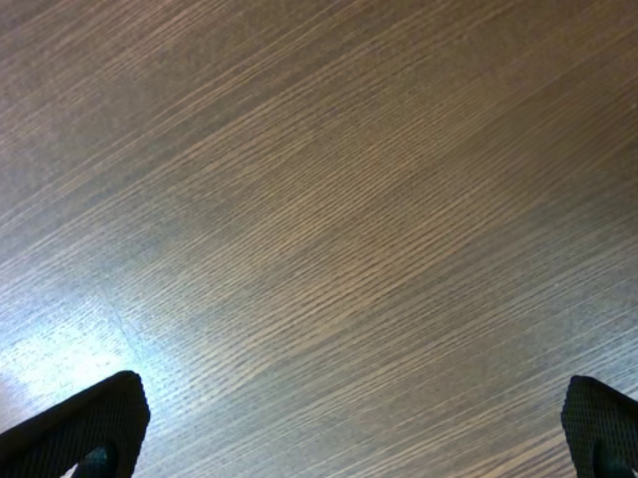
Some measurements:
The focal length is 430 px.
How far away does the point at (497, 449) sit from the point where this was shot, in cm?
Answer: Roughly 24.5 cm.
From the camera, how far is the point at (255, 356), in cm?
Answer: I'd estimate 26.8 cm.
Not the pixel distance, the real one: how far is the point at (594, 206) from the point at (497, 449), in cm?
Answer: ~15.3 cm
Say the depth of the point at (219, 434). (Unit: cm)
Answer: Close to 27.3 cm.
how far apart the point at (387, 21) and the point at (255, 356)
(Unit: cm)
Answer: Close to 21.5 cm.
Report the depth value at the point at (178, 247). (Unit: cm)
Answer: The point at (178, 247) sits about 27.4 cm away.
What's the length of the vector from the point at (315, 416) to the point at (219, 434), in cm?
Answer: It comes to 6.2 cm.
What's the camera depth reading for the point at (594, 206), in cm?
Answer: 23.2 cm, roughly.
